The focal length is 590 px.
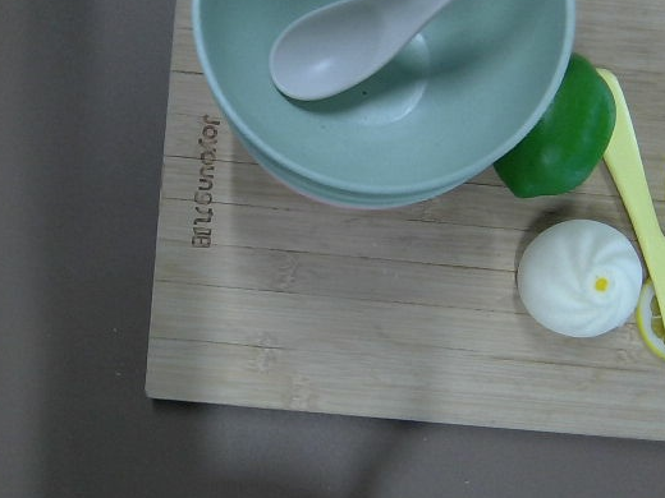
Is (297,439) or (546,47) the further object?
(297,439)

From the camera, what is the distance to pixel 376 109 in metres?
0.257

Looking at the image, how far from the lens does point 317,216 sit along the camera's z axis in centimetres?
31.3

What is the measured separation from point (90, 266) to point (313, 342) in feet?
0.433

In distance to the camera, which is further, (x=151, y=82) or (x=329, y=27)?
(x=151, y=82)

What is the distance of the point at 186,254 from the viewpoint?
0.312 m

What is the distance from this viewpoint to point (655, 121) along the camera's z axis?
1.047 feet

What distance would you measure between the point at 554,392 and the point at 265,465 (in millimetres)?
163

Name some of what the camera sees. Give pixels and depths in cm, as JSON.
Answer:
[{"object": "white spoon", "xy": [347, 44], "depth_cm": 24.5}]

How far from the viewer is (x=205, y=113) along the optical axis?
12.15 inches

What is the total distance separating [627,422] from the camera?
0.324m

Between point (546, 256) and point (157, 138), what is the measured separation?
0.701 feet

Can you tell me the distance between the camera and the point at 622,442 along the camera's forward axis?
338 mm

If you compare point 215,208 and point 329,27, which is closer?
point 329,27

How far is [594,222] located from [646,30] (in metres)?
0.112

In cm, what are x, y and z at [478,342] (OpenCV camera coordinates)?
(7.8, 5.0, 31.9)

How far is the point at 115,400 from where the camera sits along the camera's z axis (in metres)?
0.329

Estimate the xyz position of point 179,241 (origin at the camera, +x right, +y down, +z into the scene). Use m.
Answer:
(-0.081, -0.004, 0.311)
